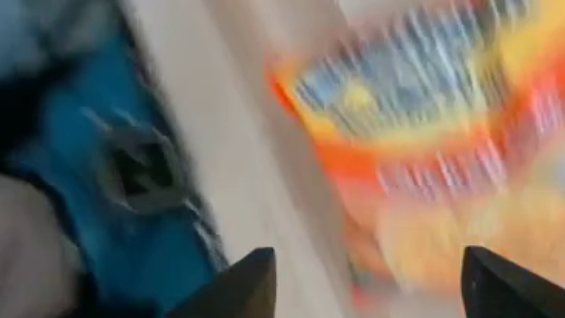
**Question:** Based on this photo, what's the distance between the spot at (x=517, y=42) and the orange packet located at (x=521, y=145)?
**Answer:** 33 millimetres

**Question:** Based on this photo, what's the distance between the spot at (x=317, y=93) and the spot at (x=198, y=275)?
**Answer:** 170 millimetres

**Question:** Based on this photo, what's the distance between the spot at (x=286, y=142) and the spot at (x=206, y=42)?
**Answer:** 81 millimetres

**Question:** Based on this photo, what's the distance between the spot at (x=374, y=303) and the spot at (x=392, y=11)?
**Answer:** 135 millimetres

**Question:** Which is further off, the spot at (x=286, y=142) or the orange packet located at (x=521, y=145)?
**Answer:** the spot at (x=286, y=142)

